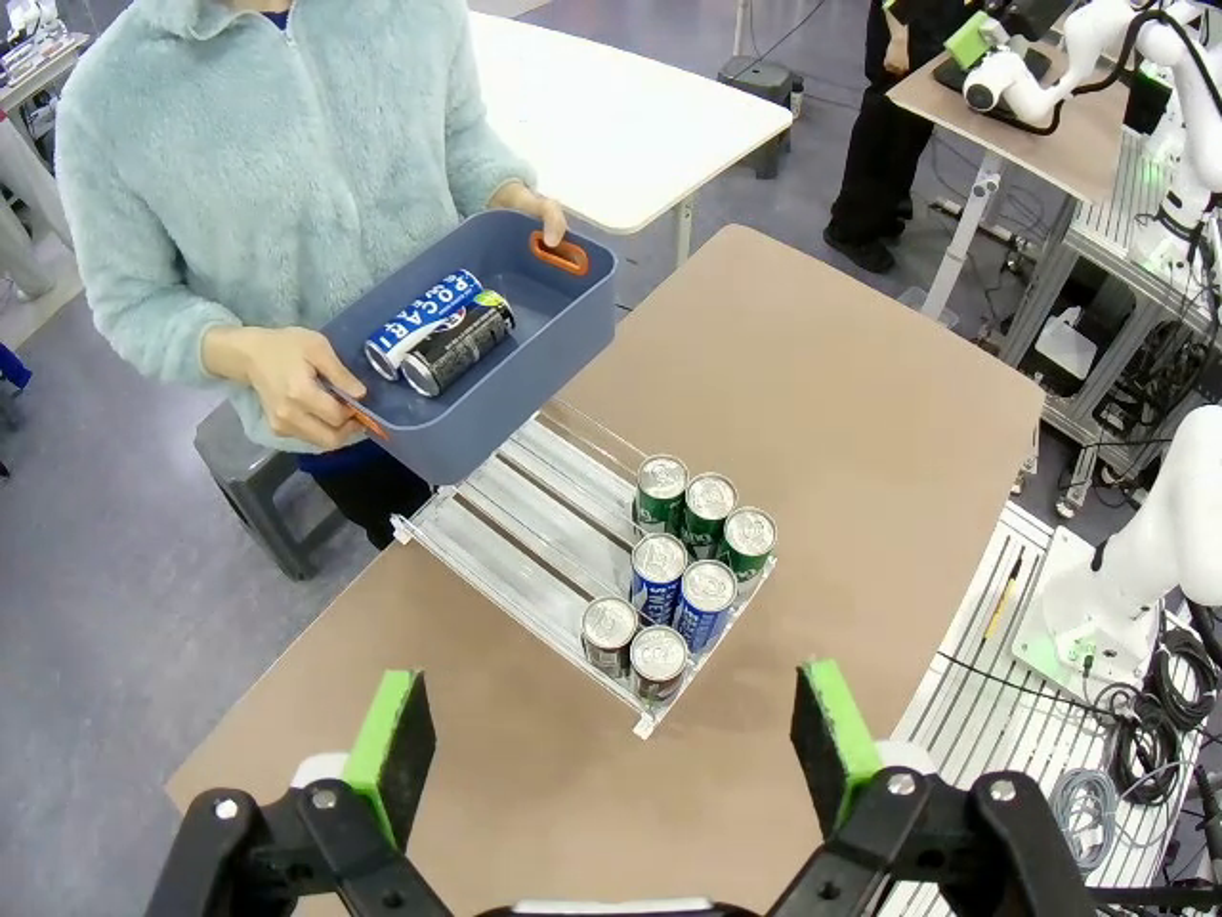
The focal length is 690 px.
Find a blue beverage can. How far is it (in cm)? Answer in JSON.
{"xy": [659, 558], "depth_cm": 63.4}
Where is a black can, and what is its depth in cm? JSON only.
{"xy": [468, 335], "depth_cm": 65.2}
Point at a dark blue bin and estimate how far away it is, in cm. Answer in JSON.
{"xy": [443, 438], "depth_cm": 56.5}
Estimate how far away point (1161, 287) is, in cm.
129.4
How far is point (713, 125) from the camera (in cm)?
130.9
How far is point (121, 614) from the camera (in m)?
1.633
